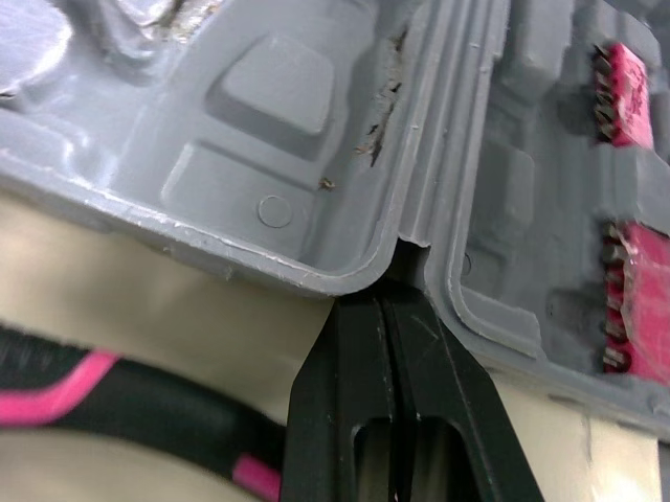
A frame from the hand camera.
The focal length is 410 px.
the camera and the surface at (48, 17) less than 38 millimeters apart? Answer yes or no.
No
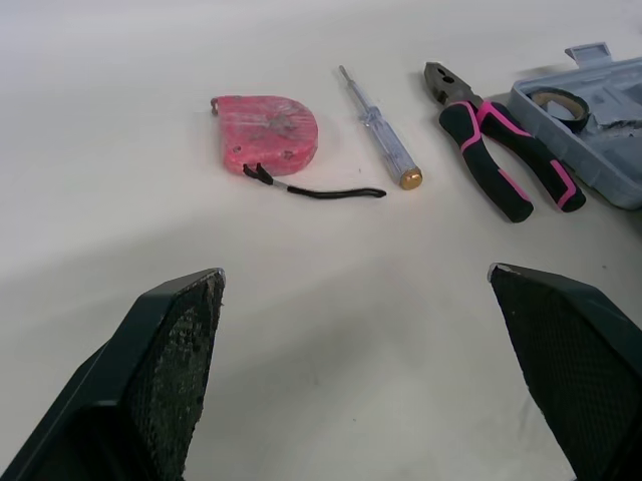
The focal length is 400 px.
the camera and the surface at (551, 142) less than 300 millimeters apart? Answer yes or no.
Yes
